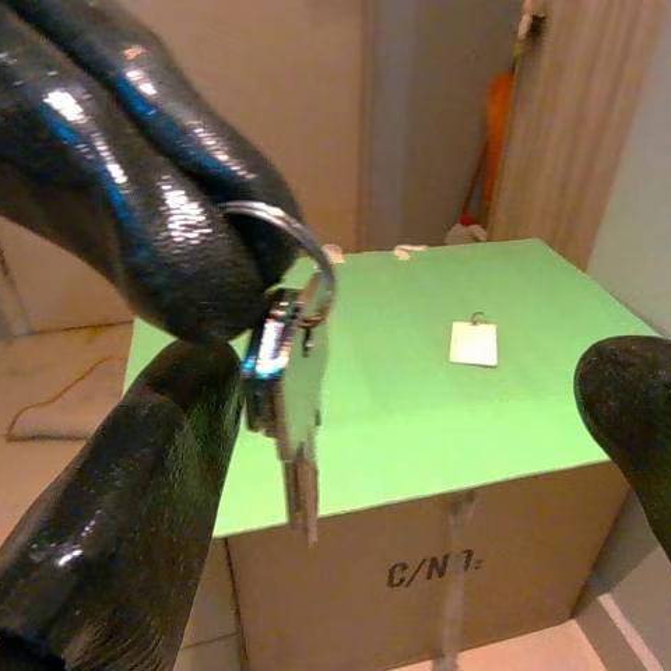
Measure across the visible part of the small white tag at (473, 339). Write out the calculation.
True size ~ 5.4 cm
Endpoints: (450, 339), (496, 339)
Apparent size = 496 - 450 = 46 px
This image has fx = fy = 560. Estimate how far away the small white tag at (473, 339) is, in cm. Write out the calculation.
Depth = focal length * true size / apparent size = 560 * 5.4 / 46 = 65.7 cm
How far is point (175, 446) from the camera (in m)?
0.069
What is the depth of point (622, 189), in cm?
72.9
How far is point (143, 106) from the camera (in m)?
0.071
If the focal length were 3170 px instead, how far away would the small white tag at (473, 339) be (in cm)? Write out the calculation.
Depth = focal length * true size / apparent size = 3170 * 5.4 / 46 = 372.1 cm
